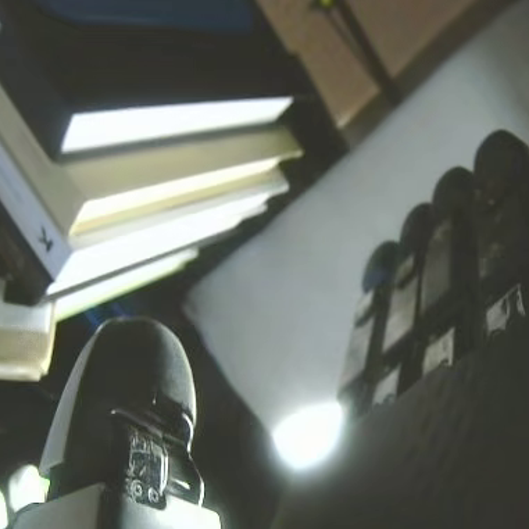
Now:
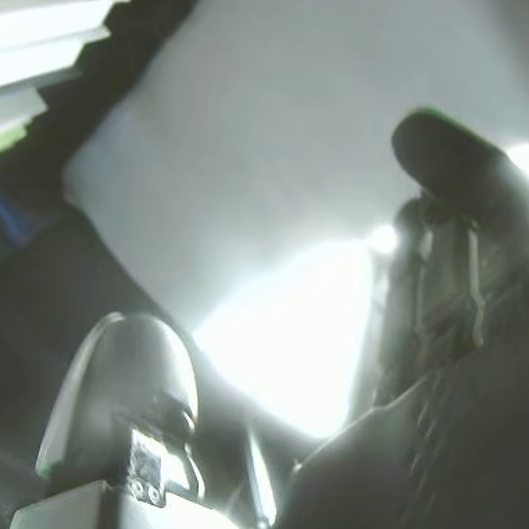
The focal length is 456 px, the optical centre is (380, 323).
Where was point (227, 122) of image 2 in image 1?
[333, 263]
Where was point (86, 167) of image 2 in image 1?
[210, 292]
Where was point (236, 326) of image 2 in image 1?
[318, 427]
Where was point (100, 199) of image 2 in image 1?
[216, 316]
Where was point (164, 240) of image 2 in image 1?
[266, 351]
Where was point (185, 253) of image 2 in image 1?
[282, 362]
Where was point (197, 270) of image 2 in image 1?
[291, 376]
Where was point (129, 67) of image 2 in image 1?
[261, 222]
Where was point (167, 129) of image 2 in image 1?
[283, 266]
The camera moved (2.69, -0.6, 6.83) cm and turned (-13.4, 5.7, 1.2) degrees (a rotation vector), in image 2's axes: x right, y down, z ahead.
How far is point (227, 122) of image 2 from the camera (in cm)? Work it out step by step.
Match in image 1: (333, 263)
Lens distortion: small
Corrected for the turn = (333, 263) rotated by (13.4, -5.7, -1.2) degrees = (279, 148)
Shift in x = 279 - 227 = 52 px
Pixels from centre = 279 - 380 = -101 px
Depth = (focal length * move right - pixels from centre * move ahead) / shift = (456 * 2.69 - (-101) * 6.83) / 52 = (1226.64 - (-689.83)) / 52 = 1916.47 / 52 = 36.9 cm
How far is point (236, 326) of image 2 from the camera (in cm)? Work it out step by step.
Match in image 1: (318, 427)
Lens distortion: small
Corrected for the turn = (318, 427) rotated by (13.4, -5.7, -1.2) degrees = (274, 321)
Shift in x = 274 - 236 = 38 px
Pixels from centre = 274 - 380 = -106 px
Depth = (focal length * move right - pixels from centre * move ahead) / shift = (456 * 2.69 - (-106) * 6.83) / 38 = (1226.64 - (-723.98)) / 38 = 1950.62 / 38 = 51.3 cm
